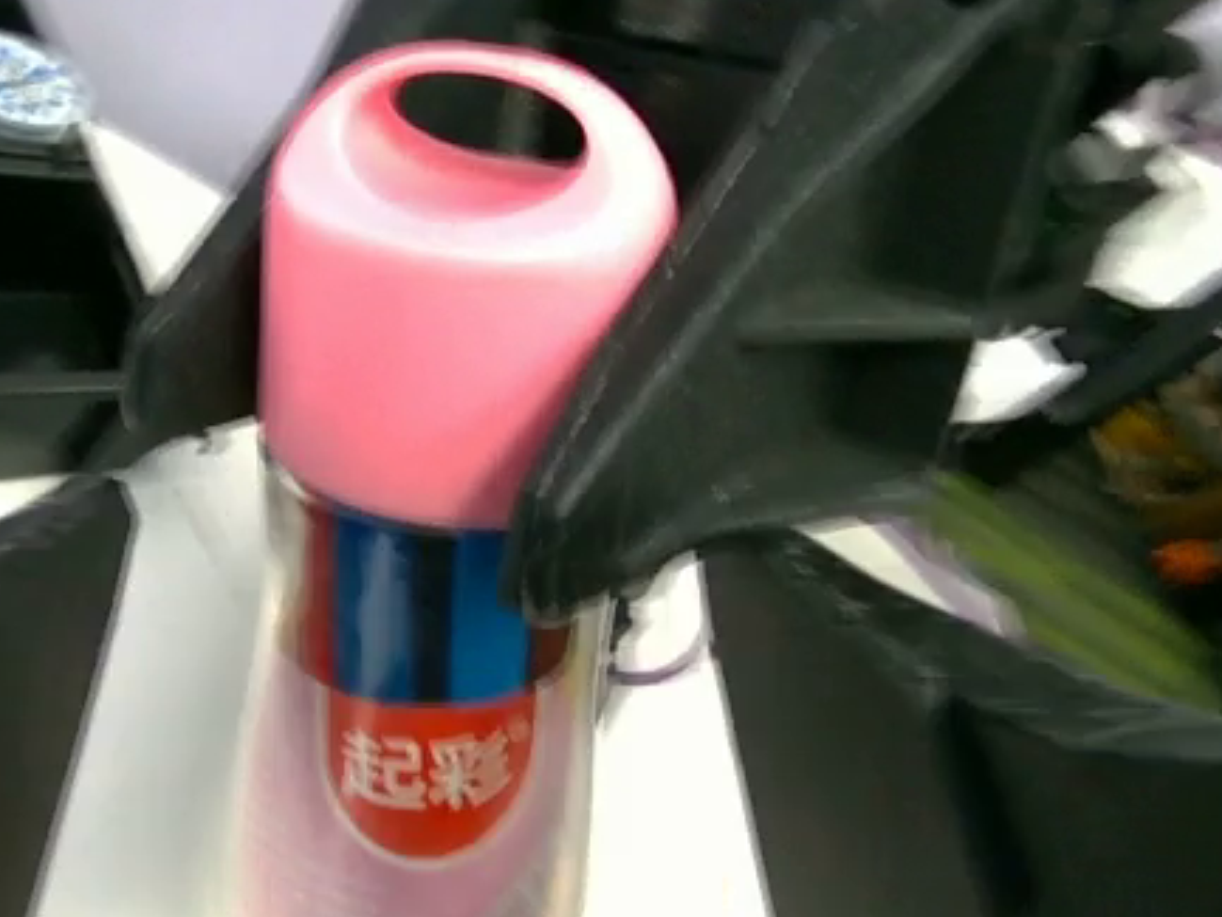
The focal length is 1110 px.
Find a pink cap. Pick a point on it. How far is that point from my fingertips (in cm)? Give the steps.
Where the fingertips would meet: pixel (406, 515), depth: about 14.9 cm
Pink cap: pixel (447, 283), depth: about 10.0 cm
Forward = object depth - fingertip depth = 10.0 - 14.9 = -4.9 cm
Right of the fingertips: about 0.6 cm
Down from the fingertips: about -2.6 cm
Straight-line distance = sqrt(forward^2 + right^2 + down^2) = sqrt((-4.9)^2 + 0.6^2 + (-2.6)^2) = 5.6 cm
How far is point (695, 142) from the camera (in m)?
0.155
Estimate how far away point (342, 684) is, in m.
0.122
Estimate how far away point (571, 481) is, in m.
0.094
